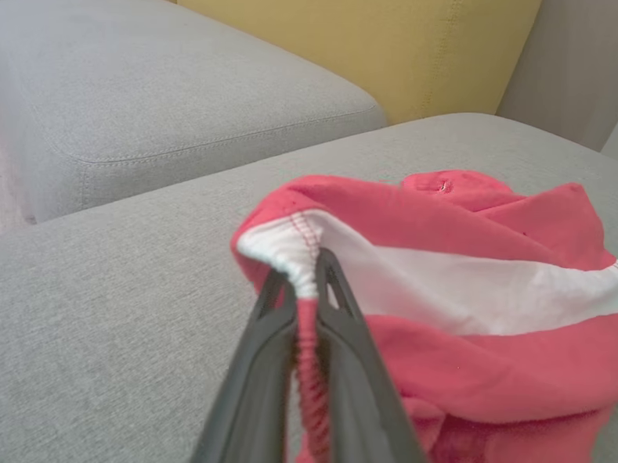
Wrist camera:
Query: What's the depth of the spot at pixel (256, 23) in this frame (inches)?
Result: Around 39.6 in.
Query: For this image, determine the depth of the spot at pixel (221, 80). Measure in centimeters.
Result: Around 60.8 cm.
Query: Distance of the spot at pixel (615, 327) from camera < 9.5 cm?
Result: No.
